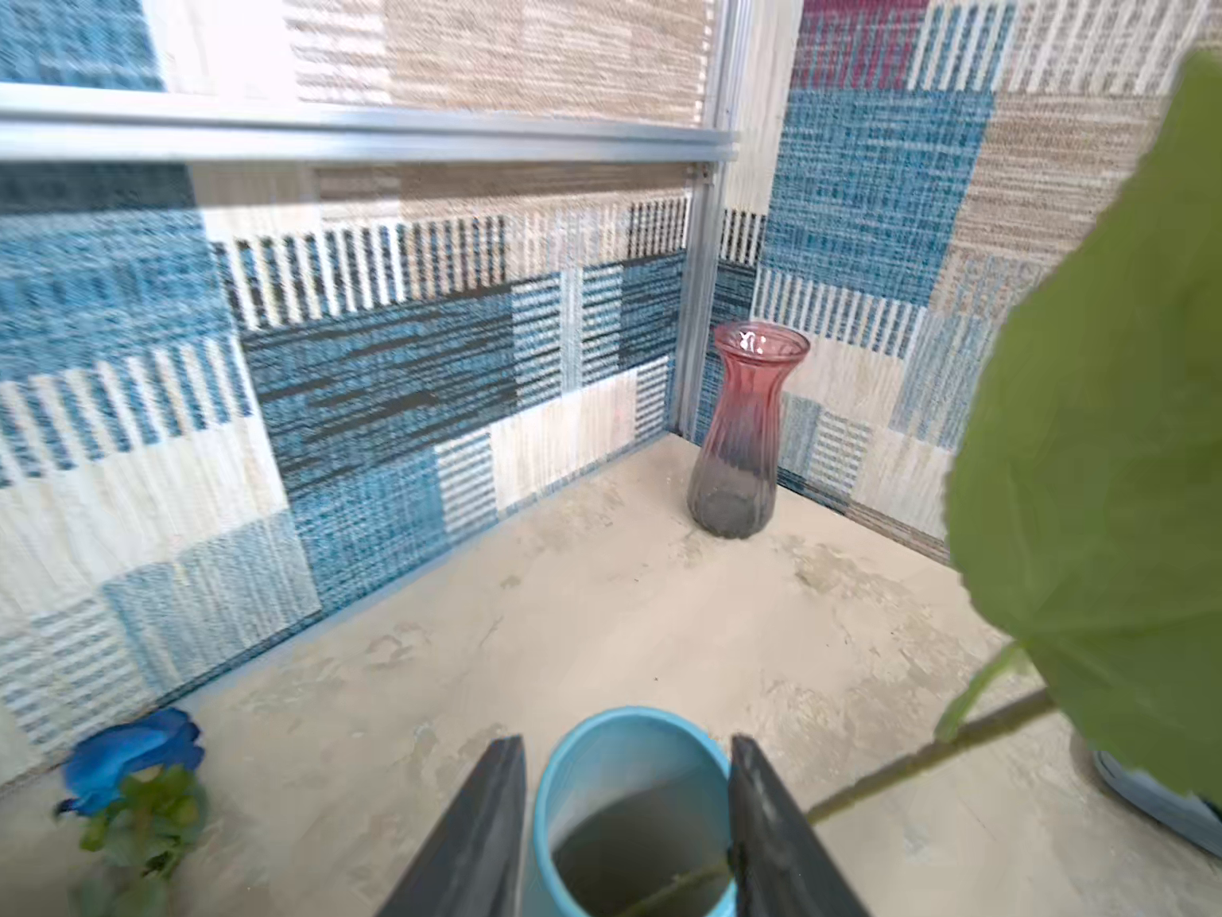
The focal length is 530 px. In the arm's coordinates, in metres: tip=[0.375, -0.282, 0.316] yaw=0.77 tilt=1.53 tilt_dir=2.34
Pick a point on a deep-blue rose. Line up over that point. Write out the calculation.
Deep-blue rose: at (136, 749)
Spot straight below the gripper: below the picture
Offset right in the picture ~ -0.285 m
Offset up in the picture ~ 0.153 m
Picture right, in the arm's axes = (cos(yaw), sin(yaw)) = (cos(0.77), sin(0.77)) = (0.718, 0.696)
Picture up, in the arm's axes = (-sin(yaw), cos(yaw)) = (-0.696, 0.718)
Move = offset right * picture right + offset up * picture up = -0.285 * (0.718, 0.696) + 0.153 * (-0.696, 0.718) = (-0.311, -0.089) m
Goal = tip + move = (0.375, -0.282) + (-0.311, -0.089) = (0.064, -0.371) m
Length of the move = sqrt((-0.311)**2 + (-0.089)**2) = 0.323 m
Already lined up (within 0.02 m)? 0.323 >= 0.02, so no
